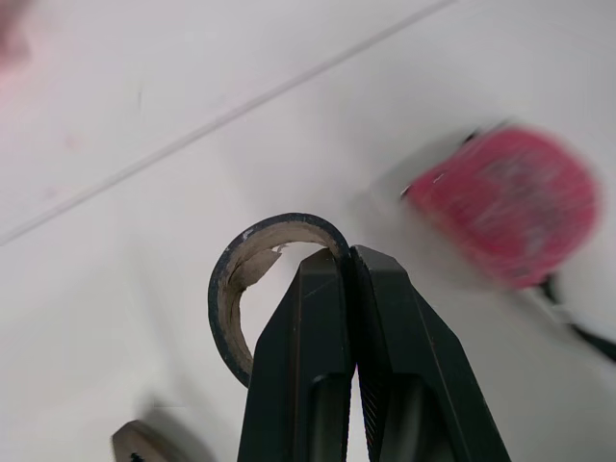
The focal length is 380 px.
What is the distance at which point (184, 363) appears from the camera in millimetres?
158

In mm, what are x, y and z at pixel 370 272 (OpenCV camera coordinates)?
(13, 9, 76)

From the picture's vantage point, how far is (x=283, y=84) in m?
0.20

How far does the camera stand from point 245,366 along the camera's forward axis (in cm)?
8.4

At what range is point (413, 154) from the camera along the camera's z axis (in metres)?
0.18

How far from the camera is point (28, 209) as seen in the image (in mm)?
199

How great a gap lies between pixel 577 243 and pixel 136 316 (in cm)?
18.2

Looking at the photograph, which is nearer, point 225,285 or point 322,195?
point 225,285

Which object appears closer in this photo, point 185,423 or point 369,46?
point 185,423

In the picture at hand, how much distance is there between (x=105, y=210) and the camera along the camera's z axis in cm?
19.2

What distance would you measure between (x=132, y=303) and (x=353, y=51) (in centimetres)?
17.2

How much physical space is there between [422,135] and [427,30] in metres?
0.07

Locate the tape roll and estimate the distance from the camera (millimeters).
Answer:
[220, 309], 89 millimeters

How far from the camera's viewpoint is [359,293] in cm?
7.8

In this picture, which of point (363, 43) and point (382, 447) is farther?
point (363, 43)

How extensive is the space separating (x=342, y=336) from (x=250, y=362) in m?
0.03

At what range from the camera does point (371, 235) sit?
0.17 metres

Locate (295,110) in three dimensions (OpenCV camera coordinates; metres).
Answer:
(-0.006, -0.062, 0.198)
